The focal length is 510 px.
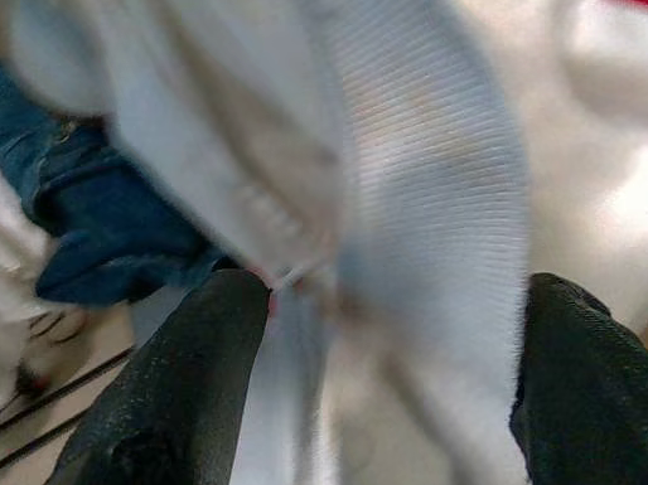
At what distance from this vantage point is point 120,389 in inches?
2.62

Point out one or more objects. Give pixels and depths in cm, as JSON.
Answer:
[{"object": "hanging white cloth", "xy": [406, 197], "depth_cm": 8.5}]

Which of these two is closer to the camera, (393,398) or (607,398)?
(607,398)

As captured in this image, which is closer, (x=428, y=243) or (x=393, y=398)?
(x=428, y=243)

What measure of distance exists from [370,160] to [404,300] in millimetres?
28

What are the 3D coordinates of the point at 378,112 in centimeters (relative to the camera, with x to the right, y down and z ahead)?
(0.9, -2.2, 8.4)

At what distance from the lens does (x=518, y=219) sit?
0.250ft

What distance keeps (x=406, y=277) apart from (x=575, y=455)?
0.128 ft

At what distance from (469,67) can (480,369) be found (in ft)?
0.16

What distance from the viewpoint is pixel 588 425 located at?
6.7cm

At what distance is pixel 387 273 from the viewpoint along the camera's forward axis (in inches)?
3.83

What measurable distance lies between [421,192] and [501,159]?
1.4 centimetres

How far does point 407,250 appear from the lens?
90 millimetres

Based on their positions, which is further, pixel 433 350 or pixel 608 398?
pixel 433 350

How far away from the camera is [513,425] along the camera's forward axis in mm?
82

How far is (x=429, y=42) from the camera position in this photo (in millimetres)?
71

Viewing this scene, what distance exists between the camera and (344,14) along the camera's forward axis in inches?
3.09

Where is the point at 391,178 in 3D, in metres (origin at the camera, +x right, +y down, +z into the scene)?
(0.011, -0.011, 0.086)
